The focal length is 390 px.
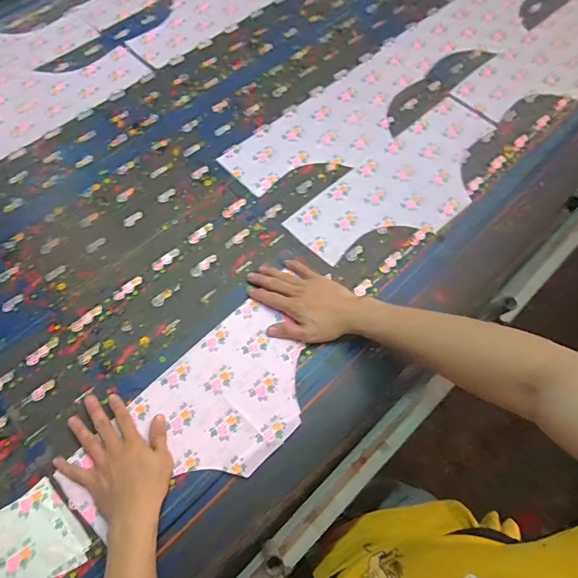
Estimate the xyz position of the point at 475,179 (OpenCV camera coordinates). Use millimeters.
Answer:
(329, -192, 751)

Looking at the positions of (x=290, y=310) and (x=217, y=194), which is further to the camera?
(x=217, y=194)

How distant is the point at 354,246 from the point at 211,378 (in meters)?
0.314

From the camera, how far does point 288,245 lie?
2.127 feet

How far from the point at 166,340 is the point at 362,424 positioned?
0.310 m

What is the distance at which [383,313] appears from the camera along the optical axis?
0.522 metres

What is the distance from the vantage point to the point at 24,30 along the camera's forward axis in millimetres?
856

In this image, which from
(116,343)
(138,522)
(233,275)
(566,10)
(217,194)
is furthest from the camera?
(566,10)

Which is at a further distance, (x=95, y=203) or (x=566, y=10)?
(x=566, y=10)

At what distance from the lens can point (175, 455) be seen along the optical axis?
1.600 feet

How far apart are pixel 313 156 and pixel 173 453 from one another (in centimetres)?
56.3

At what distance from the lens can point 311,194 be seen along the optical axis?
69.3cm

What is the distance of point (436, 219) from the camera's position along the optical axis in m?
0.691

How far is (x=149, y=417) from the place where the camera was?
1.649 feet

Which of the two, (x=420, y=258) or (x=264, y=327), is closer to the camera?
(x=264, y=327)

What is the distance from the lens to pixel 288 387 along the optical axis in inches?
21.44

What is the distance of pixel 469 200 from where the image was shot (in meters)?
0.721

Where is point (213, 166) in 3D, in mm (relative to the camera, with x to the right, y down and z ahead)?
(-138, -219, 709)

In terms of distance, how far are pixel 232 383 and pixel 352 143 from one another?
50.0 centimetres

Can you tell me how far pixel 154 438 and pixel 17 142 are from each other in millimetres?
631

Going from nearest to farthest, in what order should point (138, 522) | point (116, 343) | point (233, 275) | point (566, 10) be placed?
point (138, 522), point (116, 343), point (233, 275), point (566, 10)

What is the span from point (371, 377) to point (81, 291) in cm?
46.5

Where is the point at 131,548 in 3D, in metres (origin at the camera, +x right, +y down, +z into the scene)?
(-0.166, 0.274, 0.375)
